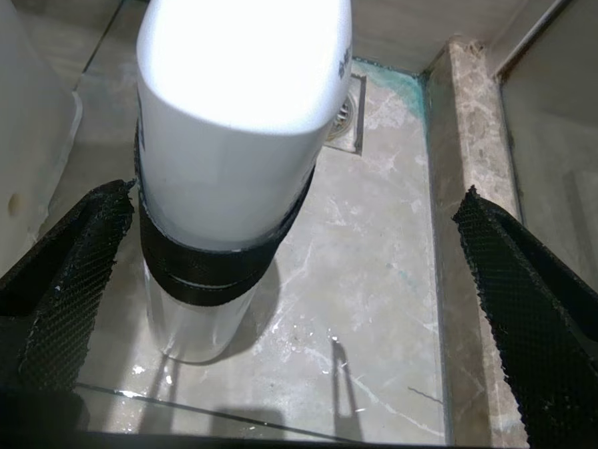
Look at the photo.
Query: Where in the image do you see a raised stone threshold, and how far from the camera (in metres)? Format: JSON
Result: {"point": [465, 147], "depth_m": 0.378}
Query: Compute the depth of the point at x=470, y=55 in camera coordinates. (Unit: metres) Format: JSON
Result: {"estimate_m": 0.435}
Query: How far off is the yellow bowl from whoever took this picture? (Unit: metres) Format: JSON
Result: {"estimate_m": null}
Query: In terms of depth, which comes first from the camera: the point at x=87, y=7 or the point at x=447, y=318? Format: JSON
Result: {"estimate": "point at x=447, y=318"}
